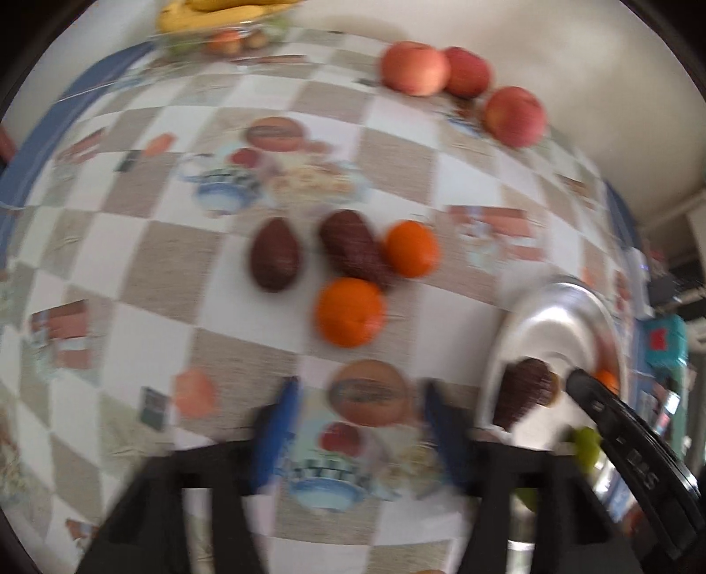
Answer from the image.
Q: At what distance from the camera does the spot at [399, 96] appear?
a. 20 cm b. 39 cm
A: a
Q: The spot at [523, 253] — depth?
a. 19 cm b. 133 cm c. 37 cm d. 70 cm
A: a
Q: depth of the spot at [419, 354]
a. 6 cm b. 16 cm c. 10 cm
A: b
Q: Is the gap between the camera and the spot at [308, 220] smaller than 40 cm?
a. Yes b. No
A: a
Q: Which one is closer up, the spot at [279, 105] or the spot at [296, 324]?
a. the spot at [296, 324] b. the spot at [279, 105]
A: a
Q: What's the straight distance from the spot at [419, 354] over to the spot at [296, 324]?
a. 13 cm b. 7 cm
A: b
Q: How far do you reckon the spot at [308, 220] is from the spot at [380, 351]?
a. 5 cm b. 9 cm c. 3 cm
A: b
